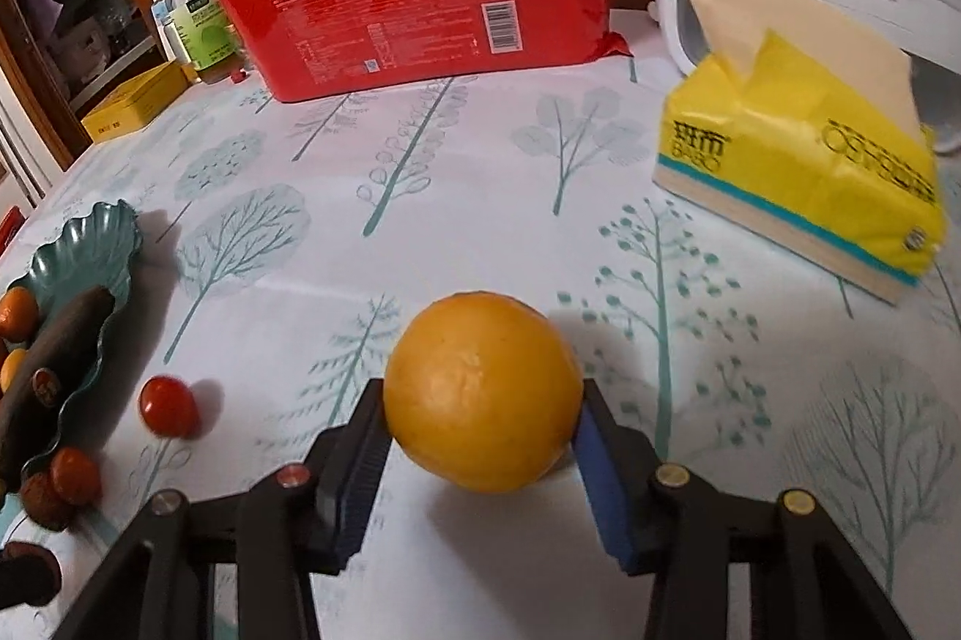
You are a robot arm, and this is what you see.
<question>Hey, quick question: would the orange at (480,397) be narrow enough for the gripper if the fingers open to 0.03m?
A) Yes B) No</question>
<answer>B)</answer>
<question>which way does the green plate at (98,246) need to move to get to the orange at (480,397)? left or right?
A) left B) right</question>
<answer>B)</answer>
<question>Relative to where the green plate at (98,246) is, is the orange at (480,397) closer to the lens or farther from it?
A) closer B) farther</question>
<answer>A)</answer>
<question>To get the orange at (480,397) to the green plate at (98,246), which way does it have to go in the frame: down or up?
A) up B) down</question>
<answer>A)</answer>
